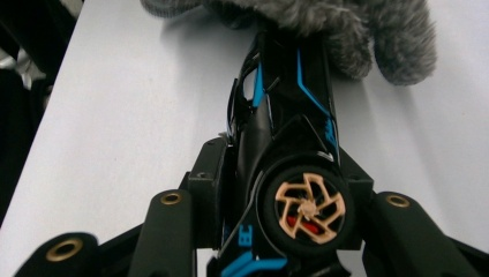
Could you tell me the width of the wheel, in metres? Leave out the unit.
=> 0.021
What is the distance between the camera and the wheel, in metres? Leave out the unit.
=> 0.057
